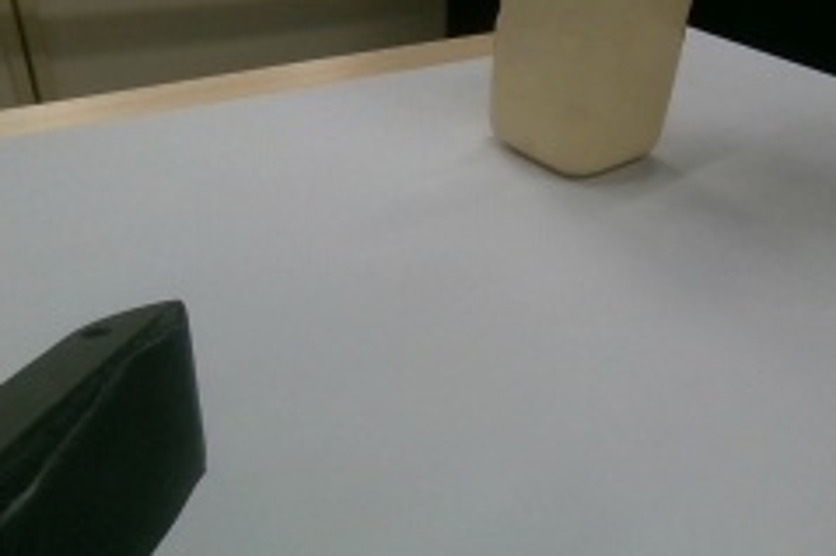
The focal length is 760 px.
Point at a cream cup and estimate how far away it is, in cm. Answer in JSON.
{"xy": [585, 54], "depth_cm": 37.5}
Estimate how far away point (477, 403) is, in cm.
26.1
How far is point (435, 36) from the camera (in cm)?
200.5
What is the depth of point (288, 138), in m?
0.429
